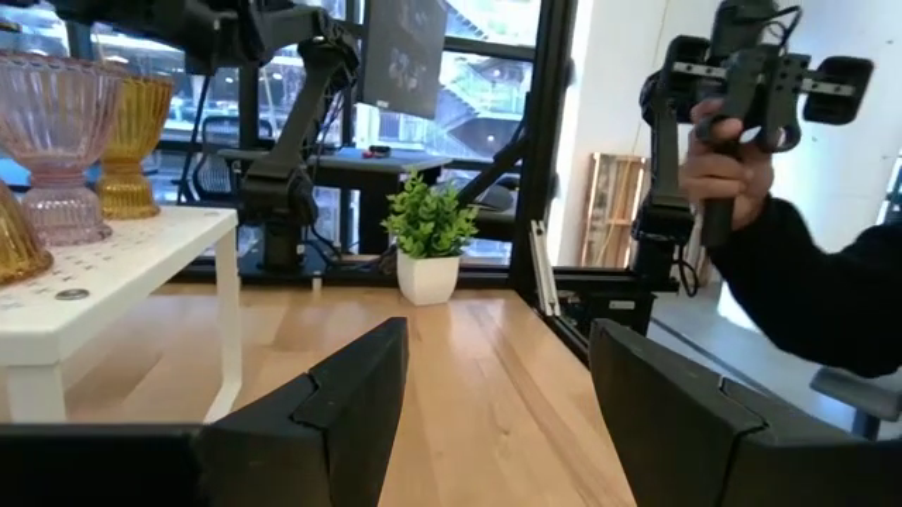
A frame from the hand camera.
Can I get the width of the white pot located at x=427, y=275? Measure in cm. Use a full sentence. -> The white pot located at x=427, y=275 measures 7.9 centimetres across.
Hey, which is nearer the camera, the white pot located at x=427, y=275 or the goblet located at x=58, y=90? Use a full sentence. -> The white pot located at x=427, y=275 and the goblet located at x=58, y=90 differ in depth, and the closer of them is the goblet.
